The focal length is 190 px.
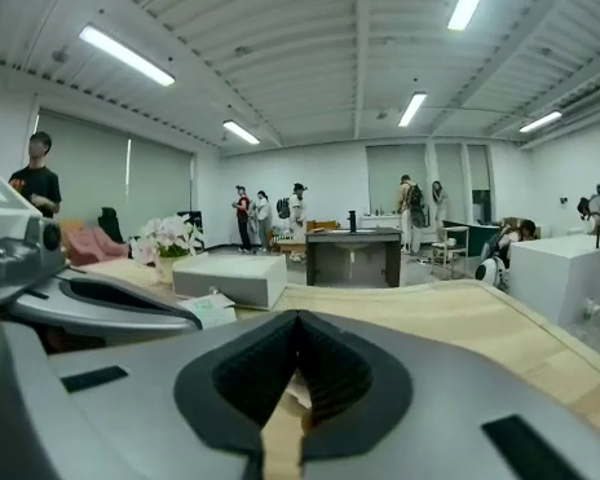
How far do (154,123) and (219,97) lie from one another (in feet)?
5.209

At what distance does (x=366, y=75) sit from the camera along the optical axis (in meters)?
2.131

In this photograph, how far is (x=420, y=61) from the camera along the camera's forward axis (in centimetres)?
169.5

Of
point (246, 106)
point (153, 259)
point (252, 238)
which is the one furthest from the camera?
point (252, 238)

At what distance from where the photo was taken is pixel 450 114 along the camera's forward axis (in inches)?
105.68

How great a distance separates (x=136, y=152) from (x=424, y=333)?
452.8 cm

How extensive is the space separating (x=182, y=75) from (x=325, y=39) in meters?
1.897

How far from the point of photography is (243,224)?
15.390 ft

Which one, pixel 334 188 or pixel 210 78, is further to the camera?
pixel 334 188

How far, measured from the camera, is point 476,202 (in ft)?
12.255

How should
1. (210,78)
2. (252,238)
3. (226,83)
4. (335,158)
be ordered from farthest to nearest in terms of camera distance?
(252,238)
(335,158)
(226,83)
(210,78)

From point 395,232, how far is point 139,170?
14.116ft

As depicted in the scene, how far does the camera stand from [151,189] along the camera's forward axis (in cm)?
331.3

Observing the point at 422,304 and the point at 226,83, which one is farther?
the point at 226,83

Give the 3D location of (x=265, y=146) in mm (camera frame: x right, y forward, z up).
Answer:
(-852, 4461, 2299)

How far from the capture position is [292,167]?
438.8 centimetres

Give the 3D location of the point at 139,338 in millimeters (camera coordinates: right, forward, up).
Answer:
(-79, 77, -51)

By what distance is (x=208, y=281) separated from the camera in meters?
0.383

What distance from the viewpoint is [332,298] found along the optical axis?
1.389 ft

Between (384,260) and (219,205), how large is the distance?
4.439m

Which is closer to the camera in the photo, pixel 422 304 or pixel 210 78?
pixel 422 304

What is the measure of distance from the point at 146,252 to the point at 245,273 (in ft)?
0.929

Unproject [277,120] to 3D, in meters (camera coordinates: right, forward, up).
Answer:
(-0.459, 3.517, 2.407)
